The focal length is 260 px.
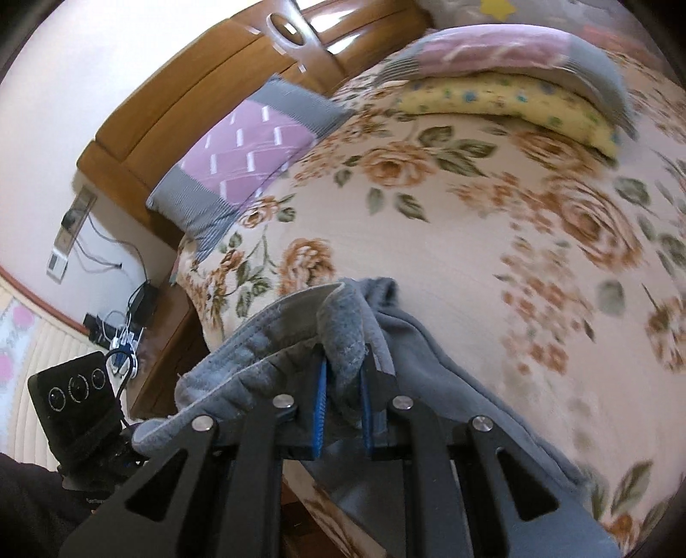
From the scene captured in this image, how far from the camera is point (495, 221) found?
0.304 meters

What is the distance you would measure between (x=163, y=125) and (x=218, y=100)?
202mm

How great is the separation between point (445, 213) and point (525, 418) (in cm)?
28.7

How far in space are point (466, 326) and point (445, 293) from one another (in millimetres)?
50

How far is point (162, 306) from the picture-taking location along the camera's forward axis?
2.610 ft

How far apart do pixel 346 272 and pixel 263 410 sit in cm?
31.7

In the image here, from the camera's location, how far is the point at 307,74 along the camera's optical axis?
2.517 feet

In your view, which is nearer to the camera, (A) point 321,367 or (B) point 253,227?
(A) point 321,367

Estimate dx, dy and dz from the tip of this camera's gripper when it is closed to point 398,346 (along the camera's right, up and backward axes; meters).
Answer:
(0.059, -0.027, -0.129)

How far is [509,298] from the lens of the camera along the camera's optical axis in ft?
0.820

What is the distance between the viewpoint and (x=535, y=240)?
0.260 metres

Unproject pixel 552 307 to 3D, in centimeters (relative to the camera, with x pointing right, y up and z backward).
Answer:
(22.8, -2.6, -21.5)

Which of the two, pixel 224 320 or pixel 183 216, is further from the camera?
pixel 183 216

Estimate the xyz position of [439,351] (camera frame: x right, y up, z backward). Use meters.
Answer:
(0.103, -0.071, -0.254)

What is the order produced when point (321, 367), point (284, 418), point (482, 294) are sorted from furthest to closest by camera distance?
point (482, 294)
point (321, 367)
point (284, 418)

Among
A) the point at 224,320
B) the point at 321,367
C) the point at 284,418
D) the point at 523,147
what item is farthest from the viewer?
the point at 224,320

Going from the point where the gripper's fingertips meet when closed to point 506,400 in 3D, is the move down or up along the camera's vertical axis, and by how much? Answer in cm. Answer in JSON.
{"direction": "down", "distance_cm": 7.5}

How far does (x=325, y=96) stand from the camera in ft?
2.756

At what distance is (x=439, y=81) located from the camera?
41.0 cm

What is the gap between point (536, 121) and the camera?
11.84 inches

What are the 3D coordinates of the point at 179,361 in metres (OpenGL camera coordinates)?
(-0.491, -0.239, -0.678)

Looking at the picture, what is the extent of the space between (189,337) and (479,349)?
728mm

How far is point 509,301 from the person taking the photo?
9.77 inches

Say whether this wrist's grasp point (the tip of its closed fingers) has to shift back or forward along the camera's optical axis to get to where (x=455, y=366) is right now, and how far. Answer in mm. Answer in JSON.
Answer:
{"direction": "forward", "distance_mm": 109}

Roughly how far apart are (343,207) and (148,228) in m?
0.695

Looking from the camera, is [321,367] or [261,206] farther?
[261,206]

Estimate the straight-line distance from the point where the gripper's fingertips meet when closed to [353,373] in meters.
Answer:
0.022
